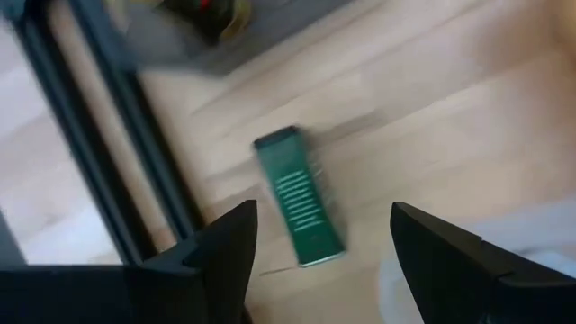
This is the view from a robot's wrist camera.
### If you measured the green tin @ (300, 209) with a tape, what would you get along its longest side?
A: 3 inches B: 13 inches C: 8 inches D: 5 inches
A

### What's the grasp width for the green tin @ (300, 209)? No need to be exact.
1 inch

